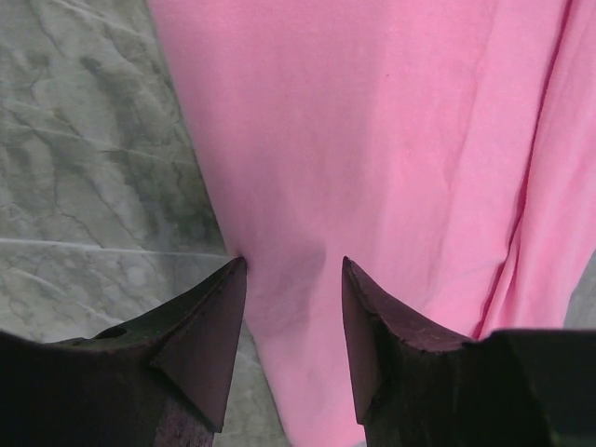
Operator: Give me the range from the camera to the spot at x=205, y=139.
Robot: Somewhere near 12.1 centimetres.
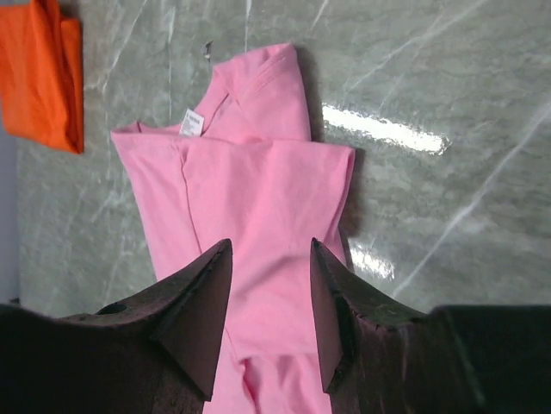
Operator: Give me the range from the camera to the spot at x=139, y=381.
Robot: Somewhere near 6.1 centimetres.
